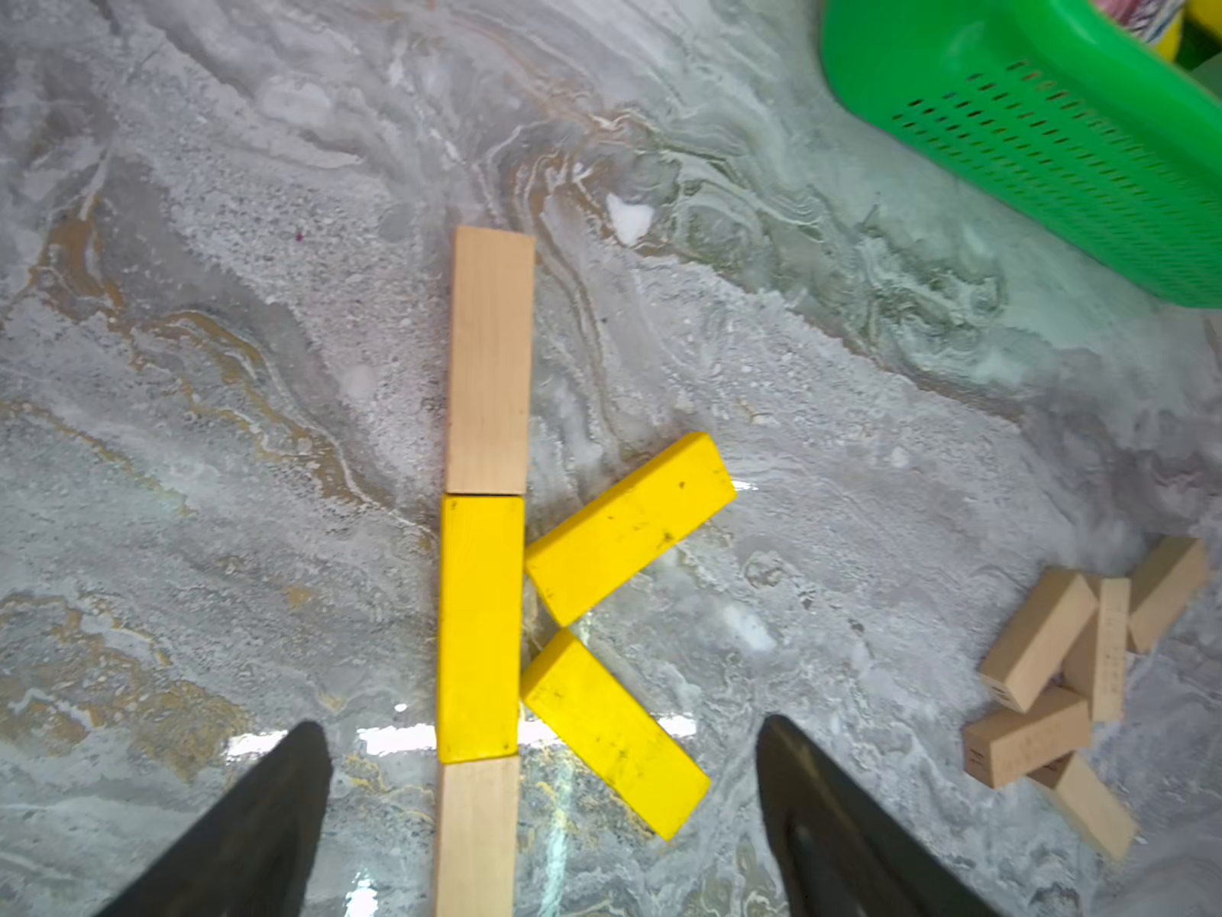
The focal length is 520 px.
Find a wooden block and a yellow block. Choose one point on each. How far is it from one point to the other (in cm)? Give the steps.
Wooden block: at (491, 256), depth: about 18.5 cm
Yellow block: at (573, 692), depth: about 19.9 cm
Gap in the image plane: about 15.6 cm
Depth gap = 19.9 - 18.5 = 1.4 cm
Total distance = sqrt(gap in the image plane^2 + depth gap^2) = sqrt(15.6^2 + 1.4^2) = 15.7 cm
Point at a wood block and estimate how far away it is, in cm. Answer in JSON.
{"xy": [1010, 743], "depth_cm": 26.6}
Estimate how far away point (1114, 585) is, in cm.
28.5
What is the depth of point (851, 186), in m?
0.24
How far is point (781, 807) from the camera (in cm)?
8.6
